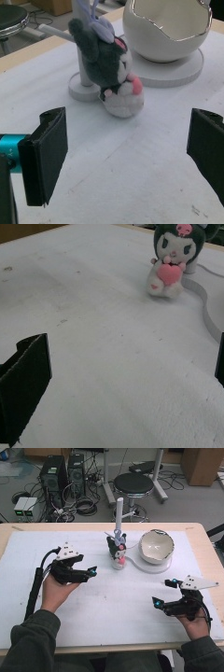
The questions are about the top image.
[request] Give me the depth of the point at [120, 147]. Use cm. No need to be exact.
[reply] Estimated at 24 cm.
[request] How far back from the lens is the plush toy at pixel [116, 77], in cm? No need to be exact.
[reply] I'd say 23 cm.
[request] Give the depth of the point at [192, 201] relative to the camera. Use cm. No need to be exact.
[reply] 20 cm from the camera.
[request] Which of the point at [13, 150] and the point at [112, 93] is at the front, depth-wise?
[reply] That's the point at [13, 150].
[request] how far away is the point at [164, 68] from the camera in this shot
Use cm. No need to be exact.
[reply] The point at [164, 68] sits about 33 cm away.
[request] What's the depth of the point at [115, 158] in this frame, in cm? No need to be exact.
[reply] Close to 23 cm.
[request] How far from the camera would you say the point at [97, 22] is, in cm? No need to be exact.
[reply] I'd say 21 cm.
